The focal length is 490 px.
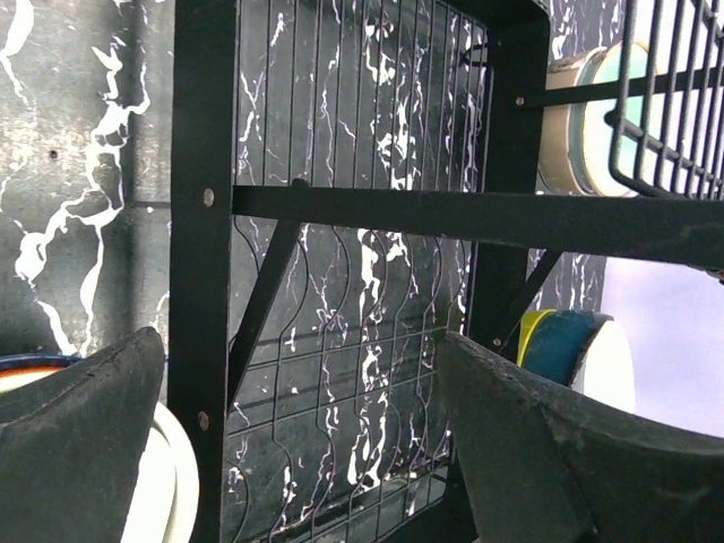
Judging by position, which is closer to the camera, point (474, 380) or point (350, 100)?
point (474, 380)

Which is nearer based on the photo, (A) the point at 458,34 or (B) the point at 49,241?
(B) the point at 49,241

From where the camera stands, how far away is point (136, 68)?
0.221 m

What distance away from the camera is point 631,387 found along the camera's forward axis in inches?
19.35

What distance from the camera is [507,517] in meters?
0.099

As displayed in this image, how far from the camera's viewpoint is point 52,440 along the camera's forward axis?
0.252ft

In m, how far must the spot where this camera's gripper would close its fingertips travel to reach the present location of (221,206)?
0.073

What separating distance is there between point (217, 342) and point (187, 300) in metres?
0.024

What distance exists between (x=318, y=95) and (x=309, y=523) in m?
0.294

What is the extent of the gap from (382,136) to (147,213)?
0.615 feet

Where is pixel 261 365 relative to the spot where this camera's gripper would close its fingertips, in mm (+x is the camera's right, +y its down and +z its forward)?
(-42, 39, 147)

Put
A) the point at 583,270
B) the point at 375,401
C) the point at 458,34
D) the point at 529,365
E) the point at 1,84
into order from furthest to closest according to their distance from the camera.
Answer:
the point at 583,270
the point at 529,365
the point at 458,34
the point at 375,401
the point at 1,84

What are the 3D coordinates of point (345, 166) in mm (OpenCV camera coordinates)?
(-12, -70, 332)

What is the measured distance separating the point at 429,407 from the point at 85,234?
32.8 cm

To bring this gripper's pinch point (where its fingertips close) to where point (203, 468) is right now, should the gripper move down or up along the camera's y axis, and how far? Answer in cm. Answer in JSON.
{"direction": "down", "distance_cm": 6.6}

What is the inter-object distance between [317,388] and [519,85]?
0.967 feet

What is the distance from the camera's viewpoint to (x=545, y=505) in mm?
84

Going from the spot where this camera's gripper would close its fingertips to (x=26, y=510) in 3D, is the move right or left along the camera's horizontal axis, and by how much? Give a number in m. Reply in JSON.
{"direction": "left", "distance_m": 0.033}

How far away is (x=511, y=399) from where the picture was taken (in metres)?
0.098

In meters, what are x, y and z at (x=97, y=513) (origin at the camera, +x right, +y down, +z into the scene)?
(-0.055, 0.050, 0.095)

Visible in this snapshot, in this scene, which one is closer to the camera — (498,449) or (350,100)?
(498,449)

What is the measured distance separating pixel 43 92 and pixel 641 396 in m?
0.855

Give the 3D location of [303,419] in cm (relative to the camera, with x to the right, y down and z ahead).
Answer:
(-4.0, 10.0, 32.8)

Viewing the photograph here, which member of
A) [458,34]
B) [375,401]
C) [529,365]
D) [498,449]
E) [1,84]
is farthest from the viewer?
[529,365]

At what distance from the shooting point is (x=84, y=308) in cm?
21.4

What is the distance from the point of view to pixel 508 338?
16.57 inches

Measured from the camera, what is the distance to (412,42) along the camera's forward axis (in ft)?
1.220
